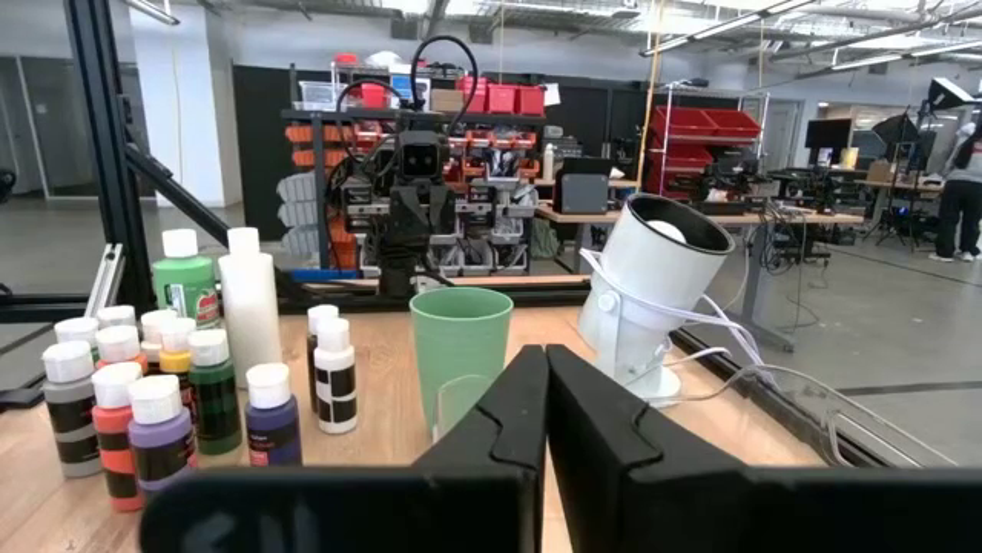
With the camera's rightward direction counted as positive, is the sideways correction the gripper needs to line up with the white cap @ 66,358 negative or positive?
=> negative
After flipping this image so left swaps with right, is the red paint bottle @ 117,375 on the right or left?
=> right
